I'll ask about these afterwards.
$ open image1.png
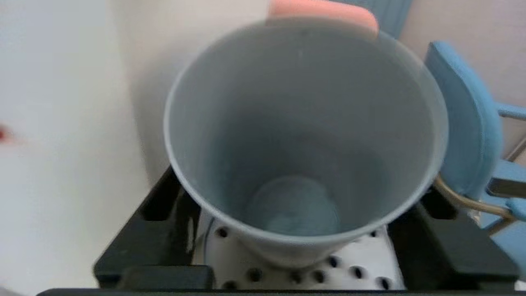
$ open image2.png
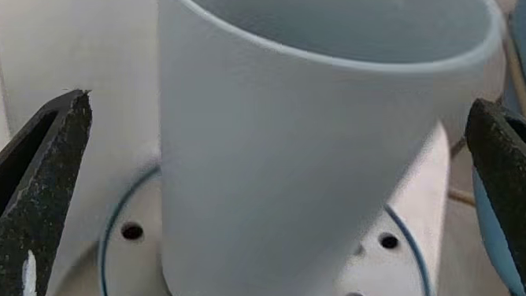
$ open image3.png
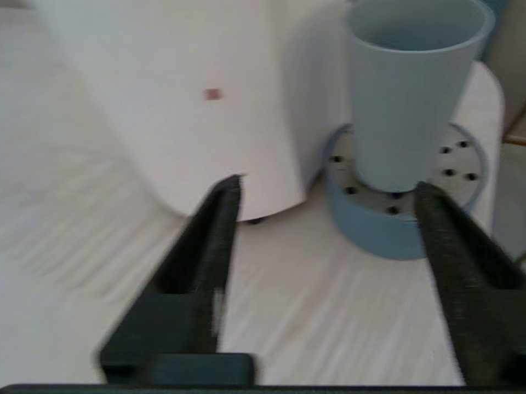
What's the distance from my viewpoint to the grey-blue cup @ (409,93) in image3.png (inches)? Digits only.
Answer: 7.5
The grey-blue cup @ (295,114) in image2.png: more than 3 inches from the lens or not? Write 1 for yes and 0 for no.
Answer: 1
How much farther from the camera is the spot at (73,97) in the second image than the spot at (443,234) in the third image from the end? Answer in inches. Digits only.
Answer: 1.8
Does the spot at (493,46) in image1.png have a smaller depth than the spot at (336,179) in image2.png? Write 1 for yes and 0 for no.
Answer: 0
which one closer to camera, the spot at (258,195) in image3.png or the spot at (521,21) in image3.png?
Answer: spot at (258,195) in image3.png
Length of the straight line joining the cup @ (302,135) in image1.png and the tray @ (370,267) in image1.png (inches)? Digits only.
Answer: 3.7
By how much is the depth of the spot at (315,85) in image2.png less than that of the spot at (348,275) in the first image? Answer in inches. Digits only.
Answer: 2.6
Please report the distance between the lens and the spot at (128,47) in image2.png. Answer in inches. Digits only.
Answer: 7.1
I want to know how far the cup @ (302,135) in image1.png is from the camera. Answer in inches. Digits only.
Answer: 5.3
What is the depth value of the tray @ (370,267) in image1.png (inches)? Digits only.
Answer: 6.4
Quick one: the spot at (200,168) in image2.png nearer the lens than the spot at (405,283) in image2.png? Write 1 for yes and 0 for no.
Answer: 1
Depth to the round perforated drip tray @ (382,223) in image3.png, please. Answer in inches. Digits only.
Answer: 10.0
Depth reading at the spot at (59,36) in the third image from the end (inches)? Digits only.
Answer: 3.5
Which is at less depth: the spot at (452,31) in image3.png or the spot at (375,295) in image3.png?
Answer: spot at (452,31) in image3.png
